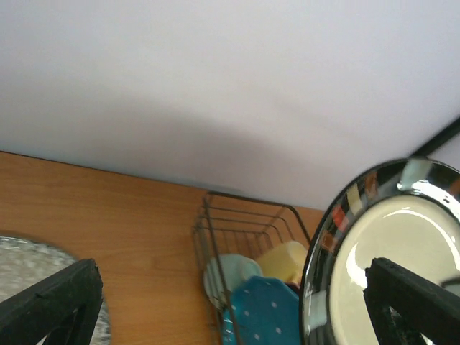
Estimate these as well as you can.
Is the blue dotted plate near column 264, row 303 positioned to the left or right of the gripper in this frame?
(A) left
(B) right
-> (B) right
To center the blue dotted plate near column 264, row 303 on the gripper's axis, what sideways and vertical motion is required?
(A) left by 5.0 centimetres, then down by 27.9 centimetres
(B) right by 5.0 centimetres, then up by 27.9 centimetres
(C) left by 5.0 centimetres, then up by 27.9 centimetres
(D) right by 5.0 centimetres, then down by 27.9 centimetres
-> (D) right by 5.0 centimetres, then down by 27.9 centimetres
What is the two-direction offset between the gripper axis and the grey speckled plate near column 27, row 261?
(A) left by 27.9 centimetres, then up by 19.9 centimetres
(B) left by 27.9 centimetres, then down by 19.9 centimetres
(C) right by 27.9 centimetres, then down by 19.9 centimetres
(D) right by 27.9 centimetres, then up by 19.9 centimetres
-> (B) left by 27.9 centimetres, then down by 19.9 centimetres
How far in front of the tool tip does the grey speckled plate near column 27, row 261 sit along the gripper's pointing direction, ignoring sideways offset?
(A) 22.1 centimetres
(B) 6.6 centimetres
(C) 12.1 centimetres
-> (A) 22.1 centimetres
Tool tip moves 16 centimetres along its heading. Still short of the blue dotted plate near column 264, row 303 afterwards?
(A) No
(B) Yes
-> (B) Yes
